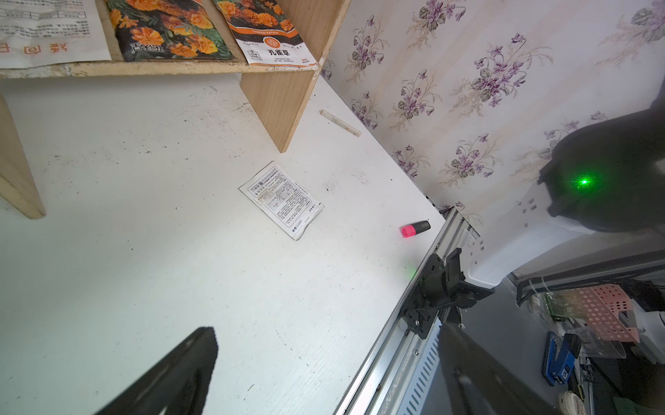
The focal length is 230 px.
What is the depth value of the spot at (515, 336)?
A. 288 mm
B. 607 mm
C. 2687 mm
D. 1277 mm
B

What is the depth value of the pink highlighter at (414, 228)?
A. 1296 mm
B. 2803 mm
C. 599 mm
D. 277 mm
C

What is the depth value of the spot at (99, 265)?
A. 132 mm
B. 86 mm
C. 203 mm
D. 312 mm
D

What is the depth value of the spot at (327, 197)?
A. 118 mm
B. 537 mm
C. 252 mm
B

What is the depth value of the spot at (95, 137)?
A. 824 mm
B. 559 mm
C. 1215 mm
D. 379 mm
D

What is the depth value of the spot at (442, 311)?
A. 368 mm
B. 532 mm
B

